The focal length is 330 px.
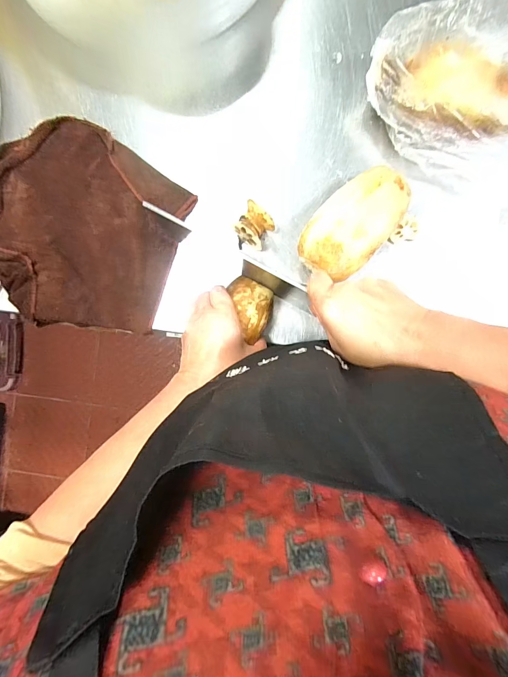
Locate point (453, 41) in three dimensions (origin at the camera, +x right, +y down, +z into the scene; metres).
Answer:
(0.188, -0.280, 0.309)

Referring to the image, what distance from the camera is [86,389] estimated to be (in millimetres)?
1292

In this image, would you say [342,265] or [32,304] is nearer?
[342,265]

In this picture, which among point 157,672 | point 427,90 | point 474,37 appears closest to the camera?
point 157,672

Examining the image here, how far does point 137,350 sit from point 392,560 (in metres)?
1.250

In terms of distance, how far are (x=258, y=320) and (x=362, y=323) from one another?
12.9 centimetres

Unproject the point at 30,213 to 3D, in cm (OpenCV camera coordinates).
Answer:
(-28.7, -16.0, 42.0)

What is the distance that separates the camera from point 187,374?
322 millimetres

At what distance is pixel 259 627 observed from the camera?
0.398ft

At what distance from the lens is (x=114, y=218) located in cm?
41.7

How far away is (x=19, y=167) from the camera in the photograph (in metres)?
0.420

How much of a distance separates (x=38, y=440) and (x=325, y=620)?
1.480 metres

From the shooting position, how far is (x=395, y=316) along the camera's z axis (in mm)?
259

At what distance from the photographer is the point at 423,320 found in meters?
0.252

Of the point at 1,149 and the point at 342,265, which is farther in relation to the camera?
the point at 1,149

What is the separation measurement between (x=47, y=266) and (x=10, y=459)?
3.834 ft

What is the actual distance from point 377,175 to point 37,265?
423 millimetres

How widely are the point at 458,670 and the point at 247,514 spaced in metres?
0.086

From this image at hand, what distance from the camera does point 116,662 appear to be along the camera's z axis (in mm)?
118

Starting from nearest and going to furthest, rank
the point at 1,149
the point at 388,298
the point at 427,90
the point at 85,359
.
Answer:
the point at 388,298
the point at 427,90
the point at 1,149
the point at 85,359

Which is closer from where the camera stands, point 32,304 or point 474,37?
point 474,37

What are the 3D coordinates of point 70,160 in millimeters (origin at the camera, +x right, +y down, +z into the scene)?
(-234, -227, 418)

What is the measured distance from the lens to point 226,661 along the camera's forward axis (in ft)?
0.376
